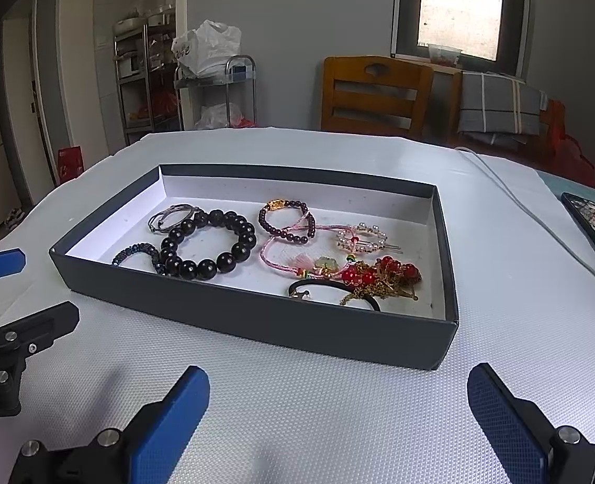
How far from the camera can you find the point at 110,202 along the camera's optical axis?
272 millimetres

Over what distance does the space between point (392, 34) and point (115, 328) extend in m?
1.280

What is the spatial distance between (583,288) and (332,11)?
1.240 metres

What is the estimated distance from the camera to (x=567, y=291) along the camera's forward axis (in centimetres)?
20.2

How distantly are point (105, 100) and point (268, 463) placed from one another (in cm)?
269.7

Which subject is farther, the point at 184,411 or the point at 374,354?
the point at 374,354

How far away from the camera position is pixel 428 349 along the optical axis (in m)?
0.148

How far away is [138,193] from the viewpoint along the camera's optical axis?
0.311 m

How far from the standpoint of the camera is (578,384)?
13.1 cm

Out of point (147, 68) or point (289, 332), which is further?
point (147, 68)

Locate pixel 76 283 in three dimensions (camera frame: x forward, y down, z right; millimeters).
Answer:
(215, 27, -182)

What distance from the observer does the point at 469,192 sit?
35.4cm

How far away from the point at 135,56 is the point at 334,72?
5.868ft

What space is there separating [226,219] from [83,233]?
13.5 centimetres

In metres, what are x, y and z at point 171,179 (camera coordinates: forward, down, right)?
(0.342, -0.072, -0.143)

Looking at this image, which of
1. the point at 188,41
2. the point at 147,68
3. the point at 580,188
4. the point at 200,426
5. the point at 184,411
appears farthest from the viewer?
the point at 147,68

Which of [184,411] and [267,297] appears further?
[267,297]

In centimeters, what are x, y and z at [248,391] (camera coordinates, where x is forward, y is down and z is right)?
(15.6, 7.7, -2.8)

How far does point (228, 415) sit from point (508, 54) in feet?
4.817

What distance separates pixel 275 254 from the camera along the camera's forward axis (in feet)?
0.823

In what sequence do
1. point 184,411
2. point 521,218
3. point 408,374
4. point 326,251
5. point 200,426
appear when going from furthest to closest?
point 521,218 > point 326,251 > point 408,374 > point 200,426 > point 184,411

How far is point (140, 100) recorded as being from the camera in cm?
215.5

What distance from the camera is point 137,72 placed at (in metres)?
2.002
